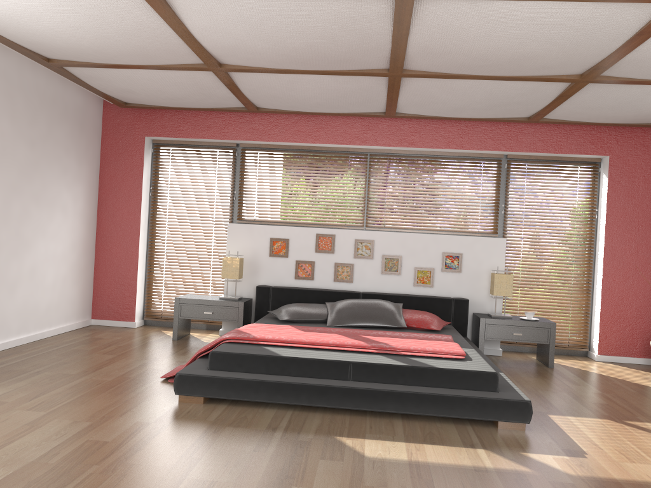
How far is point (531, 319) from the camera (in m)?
5.425
